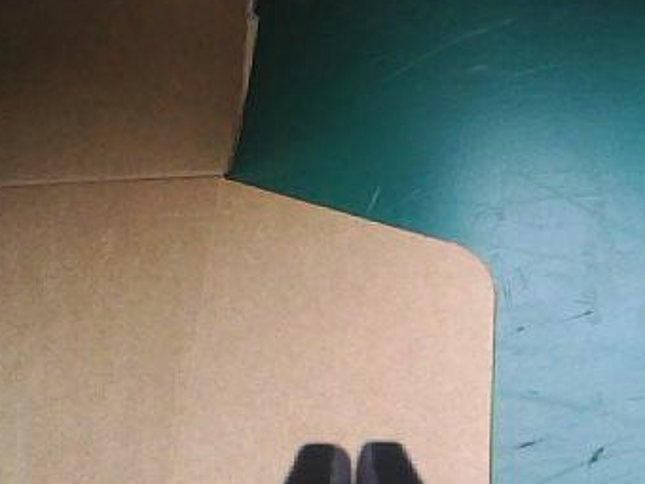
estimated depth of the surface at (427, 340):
281 mm.
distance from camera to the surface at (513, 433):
265 mm.
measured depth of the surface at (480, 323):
278 mm.
